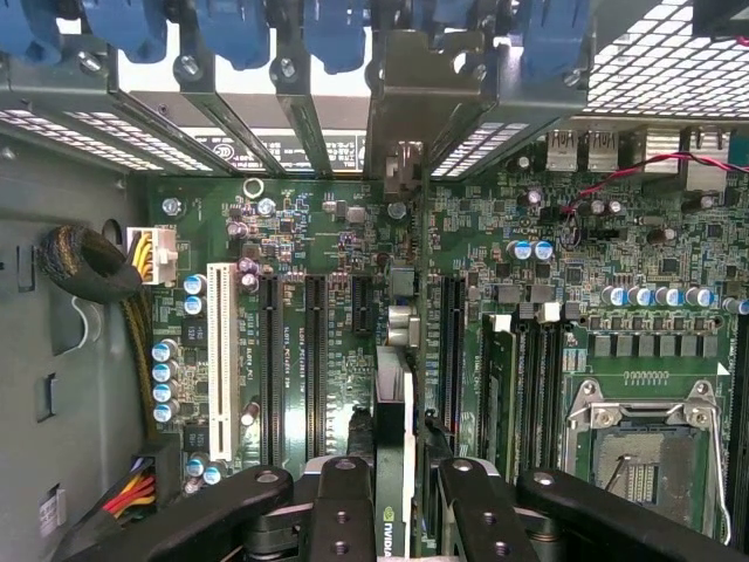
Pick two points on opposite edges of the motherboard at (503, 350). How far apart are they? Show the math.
Physical span: about 27.3 cm
Opposite edges: (154, 341), (736, 356)
Span in the image = sqrt((736 - 154)^2 + (356 - 341)^2) = 582 px
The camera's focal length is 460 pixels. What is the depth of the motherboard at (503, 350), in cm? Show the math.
Distance = focal length * physical span / span in the image = 460 * 27.3 / 582 = 21.6 cm
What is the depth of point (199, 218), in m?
0.204
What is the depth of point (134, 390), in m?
0.202
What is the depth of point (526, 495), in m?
0.096
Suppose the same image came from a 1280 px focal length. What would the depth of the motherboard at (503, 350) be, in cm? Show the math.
Distance = focal length * physical span / span in the image = 1280 * 27.3 / 582 = 60.0 cm
